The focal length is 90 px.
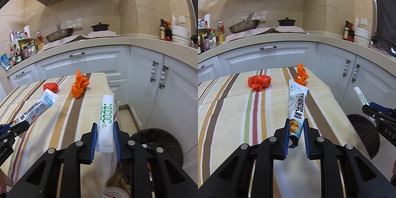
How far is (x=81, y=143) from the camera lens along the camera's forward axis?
0.07m

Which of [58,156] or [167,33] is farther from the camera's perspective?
[167,33]

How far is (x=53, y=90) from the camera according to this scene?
32.4 centimetres

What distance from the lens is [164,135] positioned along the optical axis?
12.35 inches

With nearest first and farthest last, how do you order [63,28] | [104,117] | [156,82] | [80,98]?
[104,117]
[80,98]
[156,82]
[63,28]

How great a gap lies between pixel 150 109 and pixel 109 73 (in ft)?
1.45

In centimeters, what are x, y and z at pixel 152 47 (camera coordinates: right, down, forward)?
(25.4, -25.5, 35.3)

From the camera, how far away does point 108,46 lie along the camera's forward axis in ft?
2.05

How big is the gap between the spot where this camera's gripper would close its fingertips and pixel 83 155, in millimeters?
66

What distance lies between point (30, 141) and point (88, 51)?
2.176 ft

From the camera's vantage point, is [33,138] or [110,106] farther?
[33,138]

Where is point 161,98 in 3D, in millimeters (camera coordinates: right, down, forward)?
(317, -6, 403)

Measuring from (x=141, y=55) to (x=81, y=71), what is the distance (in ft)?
1.52

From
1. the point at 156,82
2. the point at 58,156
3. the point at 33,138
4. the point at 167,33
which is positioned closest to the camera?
the point at 58,156

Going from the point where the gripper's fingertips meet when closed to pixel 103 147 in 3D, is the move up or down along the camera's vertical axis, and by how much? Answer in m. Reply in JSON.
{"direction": "down", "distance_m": 0.018}

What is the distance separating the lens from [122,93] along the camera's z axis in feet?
2.99

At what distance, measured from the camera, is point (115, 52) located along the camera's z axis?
66.1 centimetres

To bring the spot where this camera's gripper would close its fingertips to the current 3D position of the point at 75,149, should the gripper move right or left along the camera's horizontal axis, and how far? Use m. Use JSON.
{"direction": "left", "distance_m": 0.029}

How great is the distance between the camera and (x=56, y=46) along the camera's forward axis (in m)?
0.57

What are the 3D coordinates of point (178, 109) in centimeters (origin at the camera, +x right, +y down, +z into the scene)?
(32.7, 4.0, 28.4)

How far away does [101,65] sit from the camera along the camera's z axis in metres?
0.72

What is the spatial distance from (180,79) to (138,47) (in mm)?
379

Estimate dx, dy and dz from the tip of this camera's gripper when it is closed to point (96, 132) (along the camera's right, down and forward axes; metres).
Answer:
(-0.013, -0.002, -0.021)

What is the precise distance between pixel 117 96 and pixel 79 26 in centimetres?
97.8

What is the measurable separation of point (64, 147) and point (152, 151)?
6.39 inches

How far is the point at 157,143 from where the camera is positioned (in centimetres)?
34.2

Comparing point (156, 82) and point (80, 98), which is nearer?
point (80, 98)
